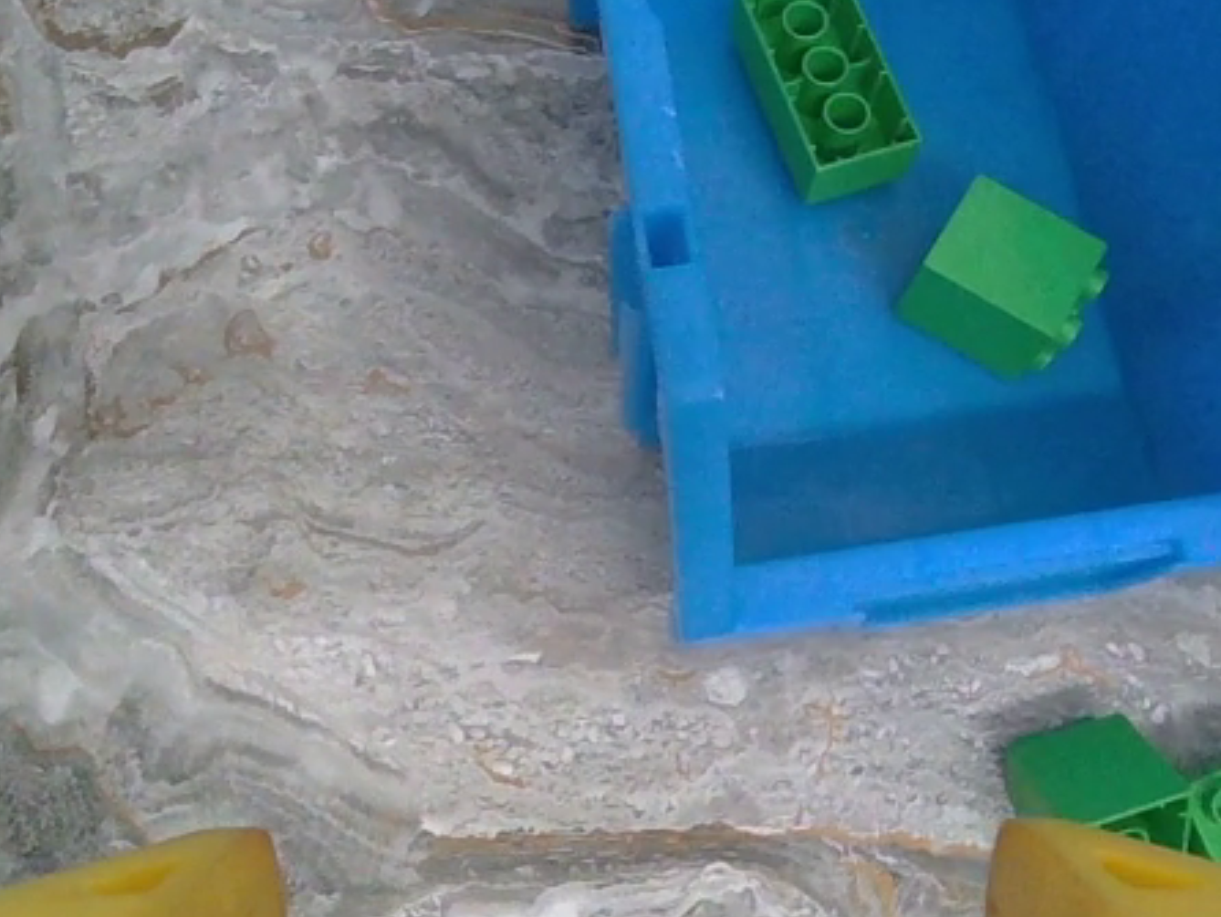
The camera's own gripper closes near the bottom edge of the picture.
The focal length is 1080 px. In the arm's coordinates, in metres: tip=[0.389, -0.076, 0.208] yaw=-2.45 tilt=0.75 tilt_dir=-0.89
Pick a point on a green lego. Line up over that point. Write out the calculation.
Green lego: at (836, 110)
Going straight down, the gripper lands at: (628, 838)
Offset right in the image ~ 0.060 m
Offset up in the image ~ 0.197 m
Image right, in the arm's axes = (cos(yaw), sin(yaw)) = (cos(-2.45), sin(-2.45)) = (-0.770, -0.638)
Image up, in the arm's axes = (-sin(yaw), cos(yaw)) = (0.638, -0.770)
Move = offset right * image right + offset up * image up = 0.060 * (-0.770, -0.638) + 0.197 * (0.638, -0.770) = (0.079, -0.190) m
New position = tip + move = (0.389, -0.076) + (0.079, -0.190) = (0.468, -0.266) m
Distance to move = sqrt(0.079**2 + (-0.190)**2) = 0.206 m
Lined up before moving (within 0.02 m)? 0.206 >= 0.02, so no
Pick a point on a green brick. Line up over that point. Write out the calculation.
Green brick: at (1090, 773)
Going straight down, the gripper lands at: (628, 838)
Offset right in the image ~ 0.111 m
Offset up in the image ~ 0.015 m
Image right, in the arm's axes = (cos(yaw), sin(yaw)) = (cos(-2.45), sin(-2.45)) = (-0.770, -0.638)
Image up, in the arm's axes = (-sin(yaw), cos(yaw)) = (0.638, -0.770)
Move = offset right * image right + offset up * image up = 0.111 * (-0.770, -0.638) + 0.015 * (0.638, -0.770) = (-0.076, -0.082) m
New position = tip + move = (0.389, -0.076) + (-0.076, -0.082) = (0.313, -0.158) m
Distance to move = sqrt((-0.076)**2 + (-0.082)**2) = 0.112 m
Lined up before moving (within 0.02 m)? 0.112 >= 0.02, so no
